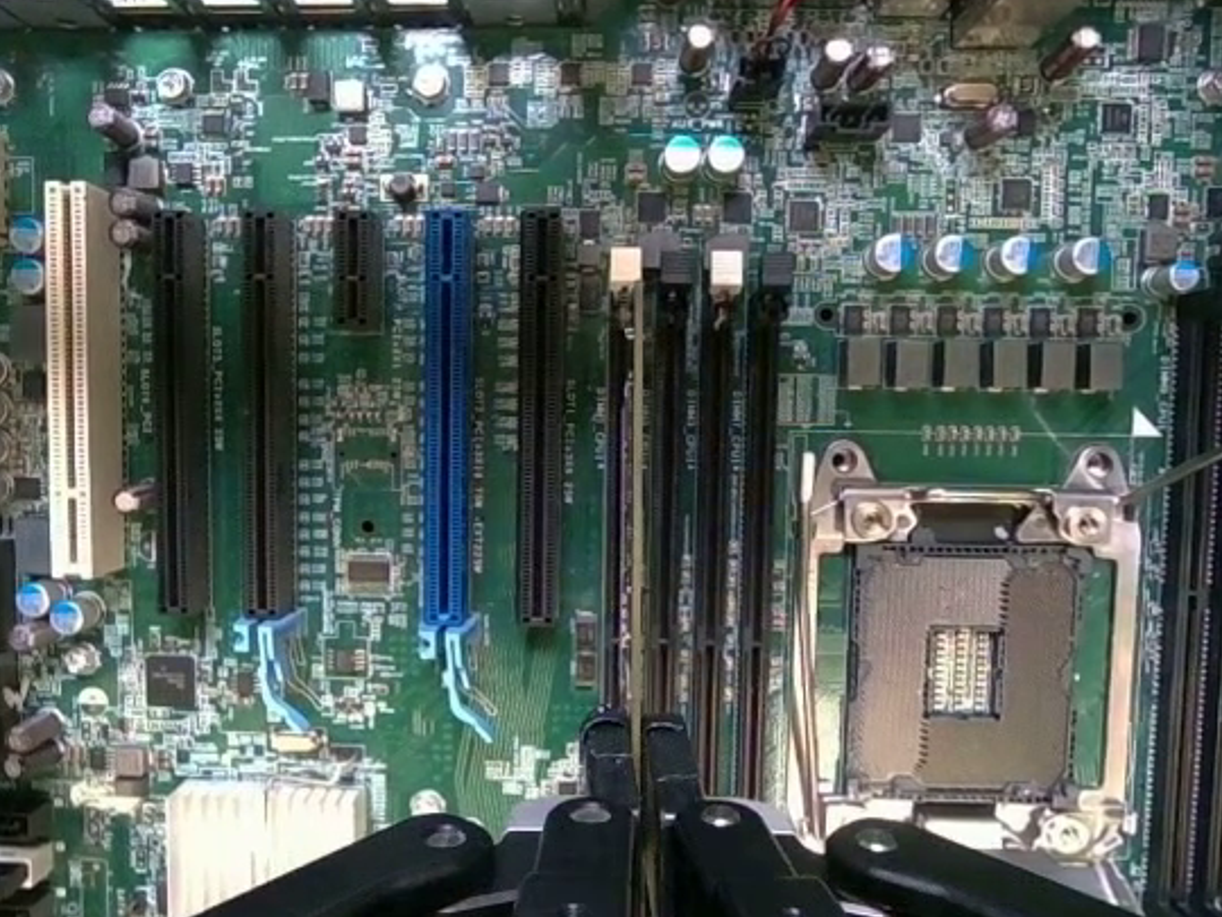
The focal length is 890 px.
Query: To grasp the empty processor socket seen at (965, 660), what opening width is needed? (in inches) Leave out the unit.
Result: 1.9
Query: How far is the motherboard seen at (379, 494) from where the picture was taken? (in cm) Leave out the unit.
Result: 20.3
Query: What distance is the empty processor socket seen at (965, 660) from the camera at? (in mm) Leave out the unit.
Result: 198
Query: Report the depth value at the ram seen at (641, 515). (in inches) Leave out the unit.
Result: 7.7
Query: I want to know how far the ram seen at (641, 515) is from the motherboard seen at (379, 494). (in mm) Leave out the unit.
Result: 60
